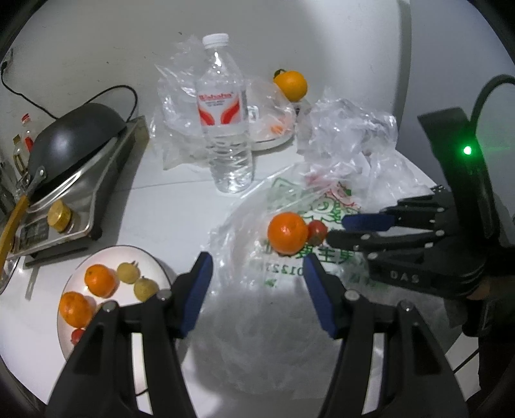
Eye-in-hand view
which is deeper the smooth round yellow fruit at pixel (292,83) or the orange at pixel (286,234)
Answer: smooth round yellow fruit
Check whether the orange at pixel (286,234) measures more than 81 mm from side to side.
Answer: No.
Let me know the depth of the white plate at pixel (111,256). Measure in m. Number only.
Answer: 0.189
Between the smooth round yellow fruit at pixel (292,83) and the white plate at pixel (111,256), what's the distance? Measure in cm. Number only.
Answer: 52.2
